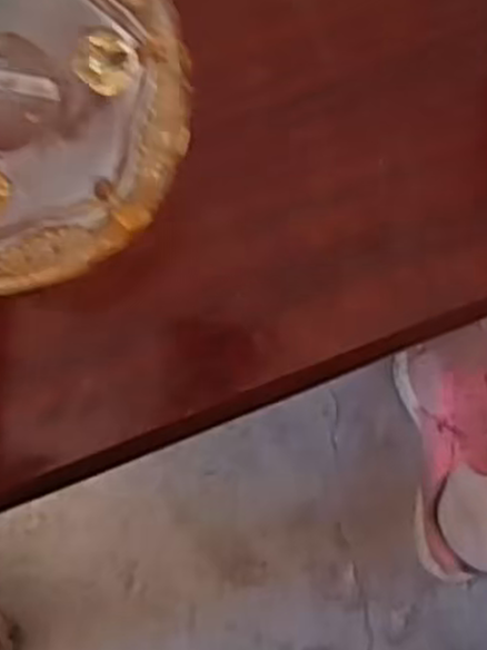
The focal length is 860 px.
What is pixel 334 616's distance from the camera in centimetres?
89.9

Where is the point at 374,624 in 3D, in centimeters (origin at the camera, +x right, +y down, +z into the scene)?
(13.1, 29.7, 90.5)

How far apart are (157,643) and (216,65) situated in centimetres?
63.8

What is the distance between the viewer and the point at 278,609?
0.900m

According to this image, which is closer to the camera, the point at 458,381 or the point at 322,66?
the point at 322,66

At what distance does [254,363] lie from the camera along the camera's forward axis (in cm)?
43.9

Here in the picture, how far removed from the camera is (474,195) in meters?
0.445

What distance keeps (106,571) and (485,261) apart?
58.1 cm

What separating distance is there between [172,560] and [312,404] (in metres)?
0.209

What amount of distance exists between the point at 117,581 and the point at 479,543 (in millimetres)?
356

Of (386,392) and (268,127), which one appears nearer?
(268,127)

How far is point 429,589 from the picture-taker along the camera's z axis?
2.978 feet

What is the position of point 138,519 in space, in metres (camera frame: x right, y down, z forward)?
(-0.106, 0.192, 0.891)

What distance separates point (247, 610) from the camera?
0.901 meters

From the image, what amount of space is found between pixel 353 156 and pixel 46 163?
0.173 metres

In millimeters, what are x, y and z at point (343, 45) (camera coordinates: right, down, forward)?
(53, -147, 438)

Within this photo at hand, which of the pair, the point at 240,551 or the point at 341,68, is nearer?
the point at 341,68

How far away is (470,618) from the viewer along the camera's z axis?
2.957 ft

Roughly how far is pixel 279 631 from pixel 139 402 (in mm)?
539

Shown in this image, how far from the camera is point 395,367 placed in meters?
0.892

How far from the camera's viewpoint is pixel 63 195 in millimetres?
338
